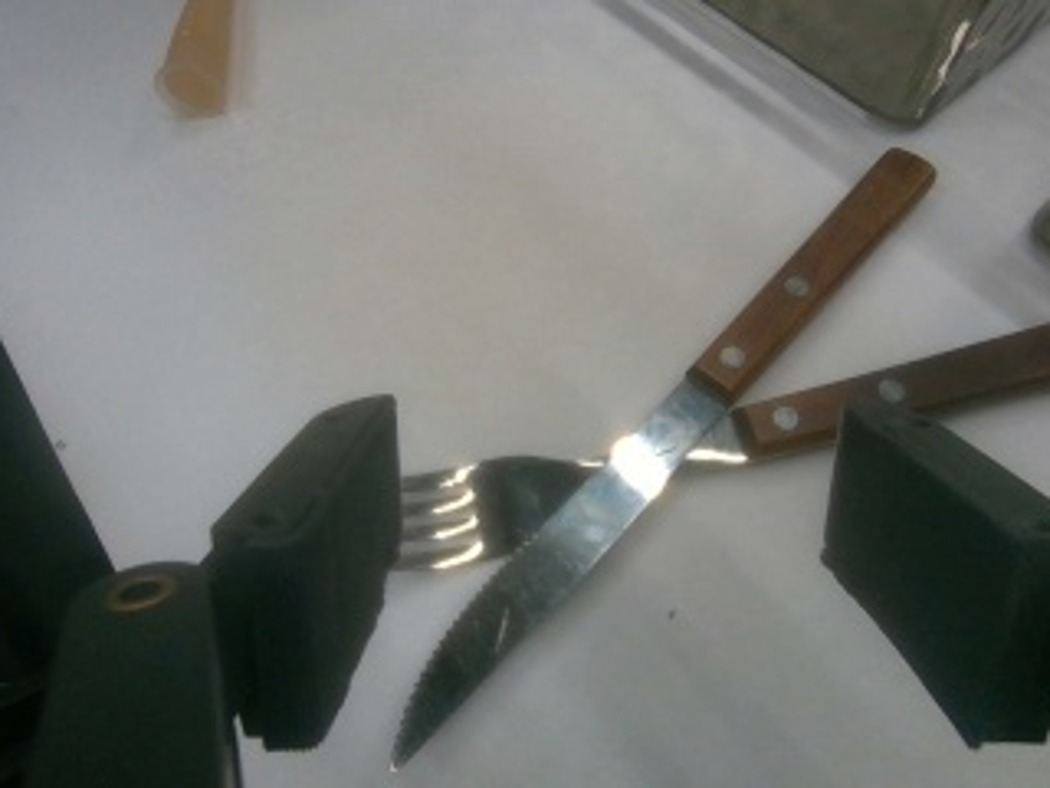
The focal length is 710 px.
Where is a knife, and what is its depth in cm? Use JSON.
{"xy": [523, 592], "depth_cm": 15.8}
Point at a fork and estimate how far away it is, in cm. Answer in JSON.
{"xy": [477, 507], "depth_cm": 17.3}
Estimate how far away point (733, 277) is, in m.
0.198
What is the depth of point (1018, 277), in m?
0.192
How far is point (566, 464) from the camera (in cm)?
17.4
